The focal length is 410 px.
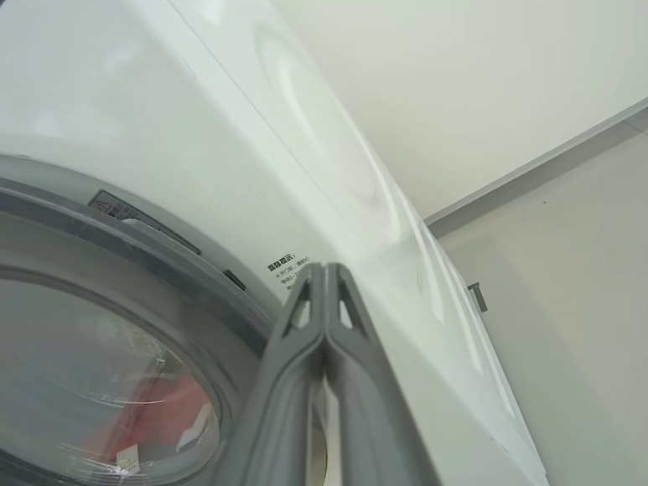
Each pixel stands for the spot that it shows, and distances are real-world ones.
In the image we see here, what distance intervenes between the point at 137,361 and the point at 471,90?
0.671 metres

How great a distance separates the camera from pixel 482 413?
36.1 cm

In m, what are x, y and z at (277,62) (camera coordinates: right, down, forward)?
(-0.041, -0.156, 0.357)

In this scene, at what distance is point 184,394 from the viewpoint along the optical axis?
1.373ft

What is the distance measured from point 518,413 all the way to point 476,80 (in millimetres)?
533

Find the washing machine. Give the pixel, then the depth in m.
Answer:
[123,121], 0.218 m

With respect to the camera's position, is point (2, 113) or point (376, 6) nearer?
point (2, 113)

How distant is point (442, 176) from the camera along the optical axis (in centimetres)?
82.3

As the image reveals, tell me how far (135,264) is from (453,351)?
272mm

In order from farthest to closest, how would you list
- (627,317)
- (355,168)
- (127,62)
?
(627,317) > (355,168) > (127,62)

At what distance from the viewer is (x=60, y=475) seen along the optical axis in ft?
1.404

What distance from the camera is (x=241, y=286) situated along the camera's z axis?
0.267m

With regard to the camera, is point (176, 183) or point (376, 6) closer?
point (176, 183)

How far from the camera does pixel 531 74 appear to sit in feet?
2.369

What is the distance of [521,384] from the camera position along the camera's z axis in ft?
1.853

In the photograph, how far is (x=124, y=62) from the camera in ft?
0.665

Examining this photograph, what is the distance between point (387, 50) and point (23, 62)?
607 millimetres

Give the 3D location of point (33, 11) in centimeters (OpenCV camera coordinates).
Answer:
(-14.1, -11.2, 19.0)
